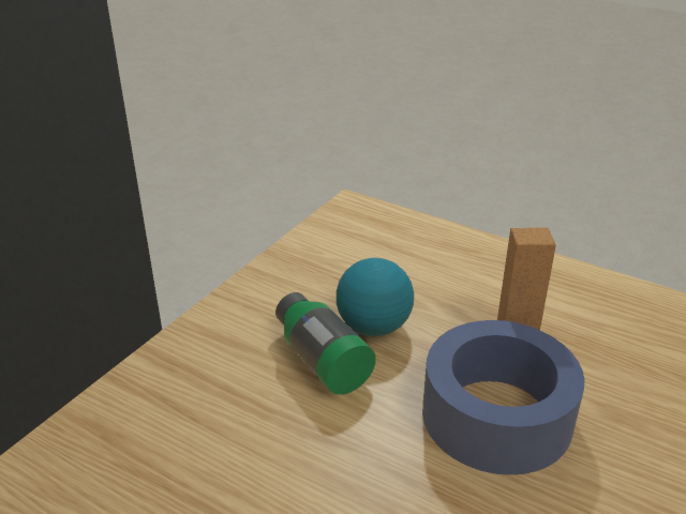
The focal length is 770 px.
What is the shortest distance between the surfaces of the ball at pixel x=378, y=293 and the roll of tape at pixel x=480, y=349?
0.049 meters.
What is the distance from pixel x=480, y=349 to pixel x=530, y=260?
0.078 meters.
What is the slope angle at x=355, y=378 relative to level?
90°.
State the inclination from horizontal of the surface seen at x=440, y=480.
0°.
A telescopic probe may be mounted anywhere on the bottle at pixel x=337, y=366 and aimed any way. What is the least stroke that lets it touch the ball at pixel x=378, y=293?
0.005 meters.
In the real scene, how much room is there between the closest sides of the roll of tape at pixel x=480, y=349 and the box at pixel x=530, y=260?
0.010 meters.
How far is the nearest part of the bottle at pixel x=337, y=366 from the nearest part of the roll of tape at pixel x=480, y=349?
0.042 meters.
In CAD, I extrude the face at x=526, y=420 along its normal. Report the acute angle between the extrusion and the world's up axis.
1°.
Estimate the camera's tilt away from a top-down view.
56°.
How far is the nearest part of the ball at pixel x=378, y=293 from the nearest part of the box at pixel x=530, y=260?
0.071 meters.
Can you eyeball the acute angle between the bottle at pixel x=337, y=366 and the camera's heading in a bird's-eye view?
33°.
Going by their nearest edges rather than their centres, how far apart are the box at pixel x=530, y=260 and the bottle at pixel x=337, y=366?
0.107 meters.
